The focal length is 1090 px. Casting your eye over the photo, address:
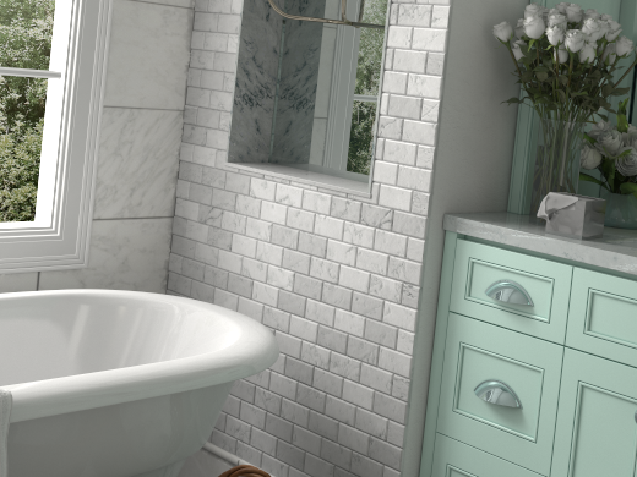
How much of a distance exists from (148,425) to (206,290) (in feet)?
3.61

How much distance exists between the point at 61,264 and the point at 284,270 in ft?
2.49

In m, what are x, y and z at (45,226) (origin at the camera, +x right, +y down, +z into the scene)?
(-0.89, -0.04, 3.67)

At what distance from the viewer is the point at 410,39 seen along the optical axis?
10.2ft

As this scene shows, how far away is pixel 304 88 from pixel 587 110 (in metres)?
1.08

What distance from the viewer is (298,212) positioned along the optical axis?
3484 mm

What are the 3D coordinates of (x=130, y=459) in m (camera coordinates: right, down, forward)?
(-0.45, 0.53, 2.79)

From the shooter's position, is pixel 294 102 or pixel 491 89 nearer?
pixel 491 89

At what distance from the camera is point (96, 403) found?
8.45 feet

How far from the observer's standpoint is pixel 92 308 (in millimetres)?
3446

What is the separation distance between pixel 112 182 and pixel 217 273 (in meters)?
0.47

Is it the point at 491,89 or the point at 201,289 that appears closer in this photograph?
the point at 491,89

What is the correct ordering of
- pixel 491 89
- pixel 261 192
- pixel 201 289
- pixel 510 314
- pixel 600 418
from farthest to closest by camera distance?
pixel 201 289
pixel 261 192
pixel 491 89
pixel 510 314
pixel 600 418

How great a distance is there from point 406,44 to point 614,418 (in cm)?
118

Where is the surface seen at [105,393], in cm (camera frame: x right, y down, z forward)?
(-48, 35, 260)

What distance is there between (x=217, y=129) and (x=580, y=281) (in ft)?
4.95

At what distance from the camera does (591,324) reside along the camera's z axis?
279cm

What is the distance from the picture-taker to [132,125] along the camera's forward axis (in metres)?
3.79

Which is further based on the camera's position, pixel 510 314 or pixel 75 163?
pixel 75 163

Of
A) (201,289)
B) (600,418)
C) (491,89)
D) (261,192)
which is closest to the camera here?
(600,418)

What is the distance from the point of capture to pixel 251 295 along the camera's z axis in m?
3.67

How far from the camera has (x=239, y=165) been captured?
3.69 metres

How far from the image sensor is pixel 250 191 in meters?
3.66
